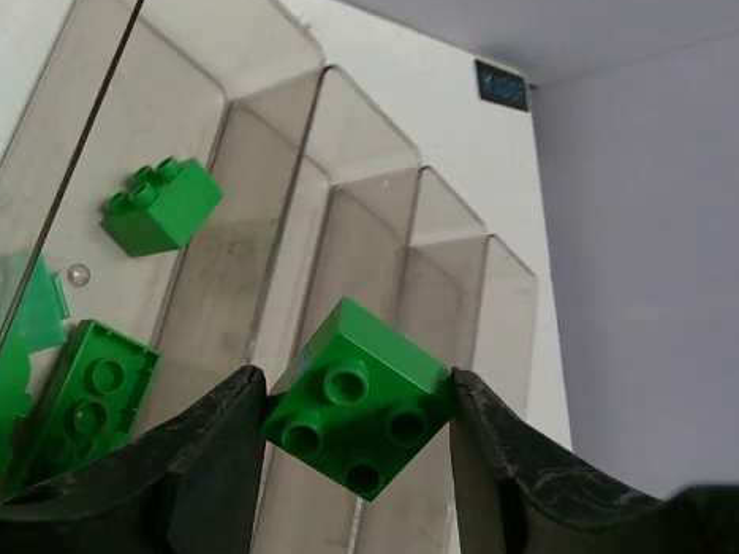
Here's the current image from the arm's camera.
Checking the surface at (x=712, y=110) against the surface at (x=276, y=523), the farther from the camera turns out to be the surface at (x=712, y=110).
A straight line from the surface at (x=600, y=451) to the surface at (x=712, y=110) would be 36.0 centimetres long.
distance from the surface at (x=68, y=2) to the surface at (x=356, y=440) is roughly 21.1 centimetres
